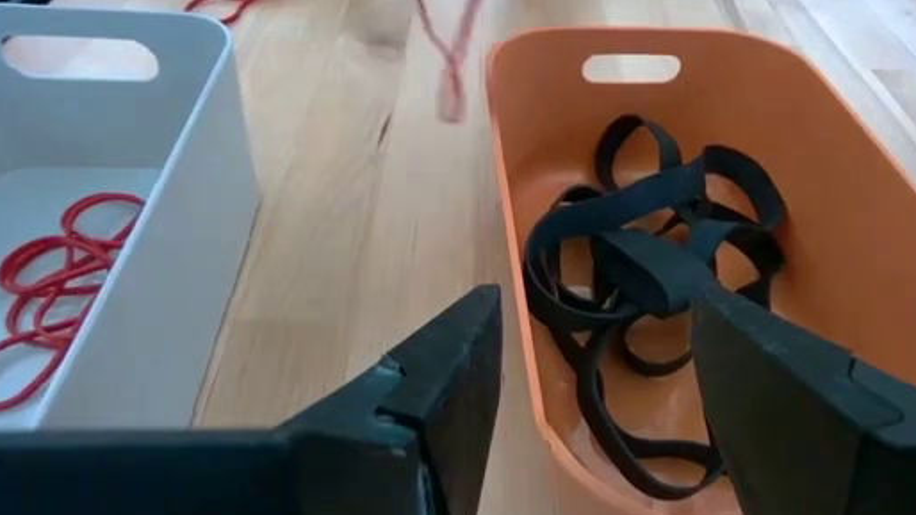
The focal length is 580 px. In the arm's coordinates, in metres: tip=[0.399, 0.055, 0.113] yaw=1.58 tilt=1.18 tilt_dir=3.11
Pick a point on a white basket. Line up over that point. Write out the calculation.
White basket: pixel (68, 138)
Spot straight below the gripper: (559, 429)
Error right in the picture ≈ -0.214 m
Error up in the picture ≈ 0.147 m
Picture right, in the arm's axes = (cos(yaw), sin(yaw)) = (cos(1.58), sin(1.58)) = (-0.009, 1.000)
Picture up, in the arm's axes = (-sin(yaw), cos(yaw)) = (-1.000, -0.009)
Move = error right × picture right + error up × picture up = -0.214 × (-0.009, 1.000) + 0.147 × (-1.000, -0.009) = (-0.145, -0.215) m
Goal = tip + move = (0.399, 0.055) + (-0.145, -0.215) = (0.254, -0.160) m
Length of the move = √((-0.145)² + (-0.215)²) = 0.259 m
Lined up before the move (within 0.02 m)? 0.259 ≥ 0.02, so no
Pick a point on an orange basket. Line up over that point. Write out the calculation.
Orange basket: pixel (884, 284)
Spot straight below the gripper: (559, 429)
Error right in the picture ≈ 0.124 m
Error up in the picture ≈ 0.069 m
Picture right, in the arm's axes = (cos(yaw), sin(yaw)) = (cos(1.58), sin(1.58)) = (-0.009, 1.000)
Picture up, in the arm's axes = (-sin(yaw), cos(yaw)) = (-1.000, -0.009)
Move = error right × picture right + error up × picture up = 0.124 × (-0.009, 1.000) + 0.069 × (-1.000, -0.009) = (-0.070, 0.123) m
Goal = tip + move = (0.399, 0.055) + (-0.070, 0.123) = (0.329, 0.178) m
Length of the move = √((-0.070)² + 0.123²) = 0.142 m
Lined up before the move (within 0.02 m)? 0.142 ≥ 0.02, so no
